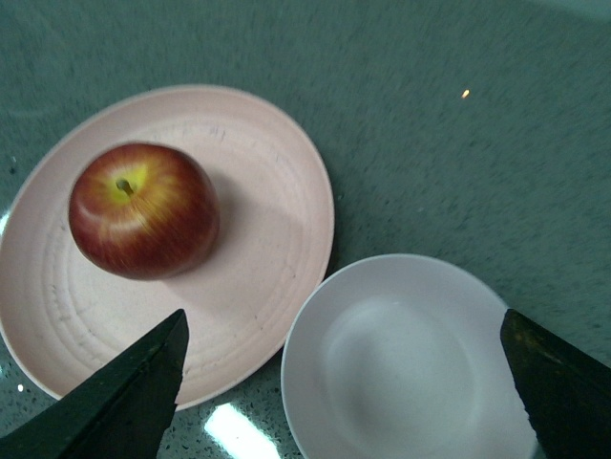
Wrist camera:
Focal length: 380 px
Please report the left/right offset of the plate at pixel x=71, y=315 from the gripper. [centimeters] Positive means right. -16.2
Is the apple at pixel x=145, y=215 inside 20 centimetres of the manipulator's finger tips? Reply YES or NO. YES
